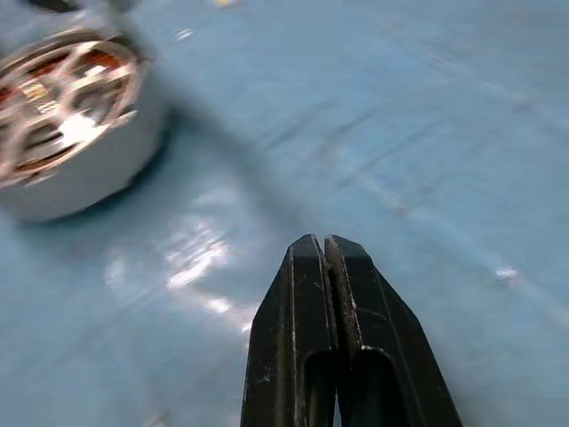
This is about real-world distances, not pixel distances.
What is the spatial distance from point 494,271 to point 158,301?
0.401 feet

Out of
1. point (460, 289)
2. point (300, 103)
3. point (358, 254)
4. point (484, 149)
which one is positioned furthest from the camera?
point (300, 103)

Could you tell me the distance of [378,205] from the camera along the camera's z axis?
0.135m

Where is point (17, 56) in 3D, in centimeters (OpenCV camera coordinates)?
(-14.6, -8.7, 18.7)

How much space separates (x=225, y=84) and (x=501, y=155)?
0.135 meters

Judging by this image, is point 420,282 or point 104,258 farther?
point 104,258

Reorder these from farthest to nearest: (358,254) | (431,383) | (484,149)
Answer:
(484,149) > (358,254) > (431,383)

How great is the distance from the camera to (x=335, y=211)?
137 millimetres

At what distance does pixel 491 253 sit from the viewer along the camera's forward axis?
0.389 ft

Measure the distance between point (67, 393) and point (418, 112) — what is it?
180 millimetres

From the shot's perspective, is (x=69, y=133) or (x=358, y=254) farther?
(x=69, y=133)

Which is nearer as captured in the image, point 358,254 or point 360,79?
point 358,254

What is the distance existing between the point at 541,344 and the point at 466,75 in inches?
4.67

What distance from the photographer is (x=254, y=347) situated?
64mm

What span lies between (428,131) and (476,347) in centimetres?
8.8

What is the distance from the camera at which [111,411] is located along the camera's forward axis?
11.8 centimetres

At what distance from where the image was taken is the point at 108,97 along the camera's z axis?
162 mm

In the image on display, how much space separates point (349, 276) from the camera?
0.240 feet

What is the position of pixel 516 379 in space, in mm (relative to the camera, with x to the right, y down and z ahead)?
(68, 48, 99)

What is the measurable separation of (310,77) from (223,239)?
0.313 feet

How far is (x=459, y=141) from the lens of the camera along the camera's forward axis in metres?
0.143

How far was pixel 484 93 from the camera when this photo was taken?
0.499 ft

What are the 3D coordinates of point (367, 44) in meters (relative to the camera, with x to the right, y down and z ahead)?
(0.045, -0.090, 0.182)
